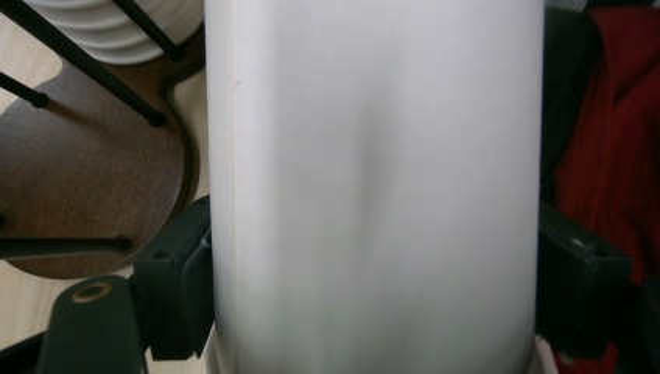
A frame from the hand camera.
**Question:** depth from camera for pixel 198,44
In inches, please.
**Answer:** About 7.2 in.

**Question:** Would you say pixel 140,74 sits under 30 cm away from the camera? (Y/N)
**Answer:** Y.

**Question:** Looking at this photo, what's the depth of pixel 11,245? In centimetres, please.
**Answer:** About 10.2 cm.

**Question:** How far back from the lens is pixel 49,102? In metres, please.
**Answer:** About 0.177 m.

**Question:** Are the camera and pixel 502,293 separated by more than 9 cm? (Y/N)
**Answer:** N.

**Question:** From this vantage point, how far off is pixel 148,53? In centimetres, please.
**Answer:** About 17.6 cm.

